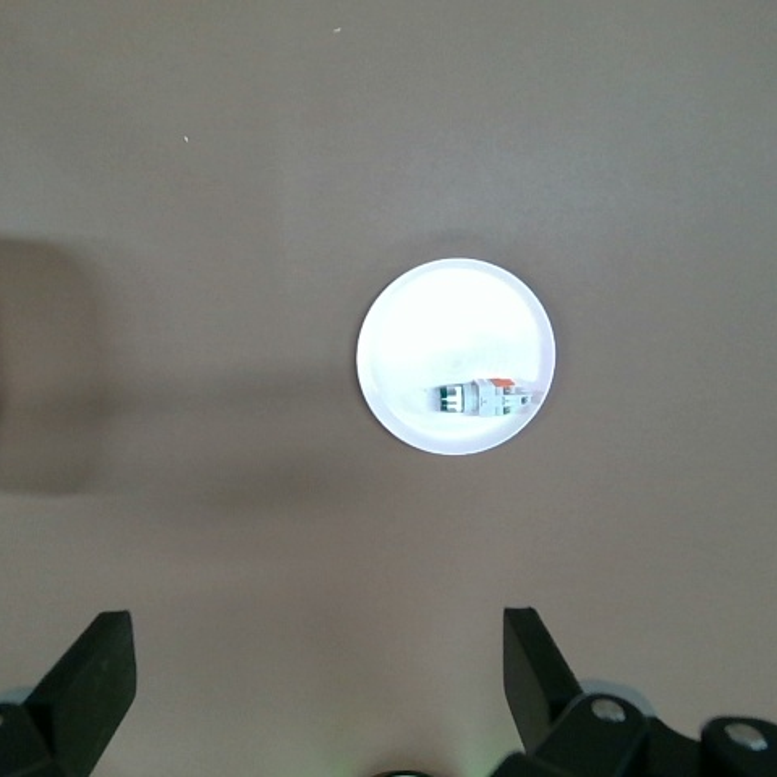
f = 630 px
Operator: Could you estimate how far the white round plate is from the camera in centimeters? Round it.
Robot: Roughly 59 centimetres.
